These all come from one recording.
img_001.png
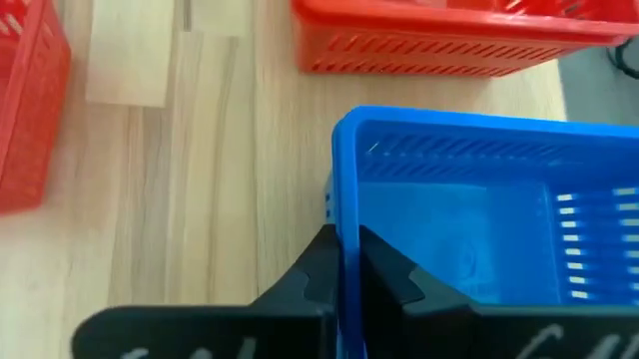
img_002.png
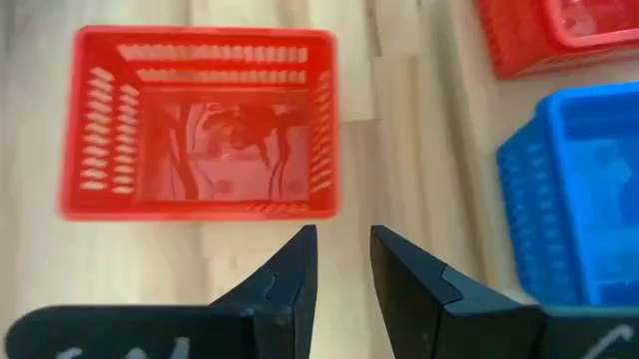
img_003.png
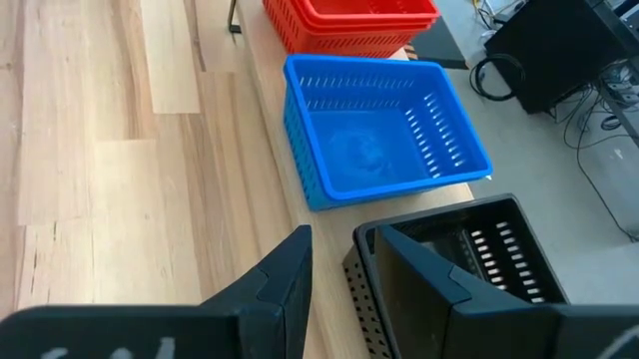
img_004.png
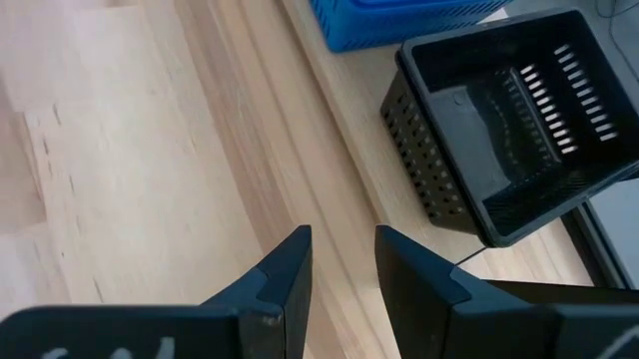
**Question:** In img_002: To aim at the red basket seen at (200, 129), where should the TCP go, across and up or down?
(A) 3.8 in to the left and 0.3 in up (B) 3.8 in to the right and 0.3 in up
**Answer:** (A)

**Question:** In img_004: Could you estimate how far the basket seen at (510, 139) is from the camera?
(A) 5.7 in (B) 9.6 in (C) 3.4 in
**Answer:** (B)

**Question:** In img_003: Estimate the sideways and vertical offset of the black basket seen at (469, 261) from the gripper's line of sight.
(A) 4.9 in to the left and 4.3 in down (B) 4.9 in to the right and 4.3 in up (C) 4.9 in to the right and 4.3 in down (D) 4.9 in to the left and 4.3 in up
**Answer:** (C)

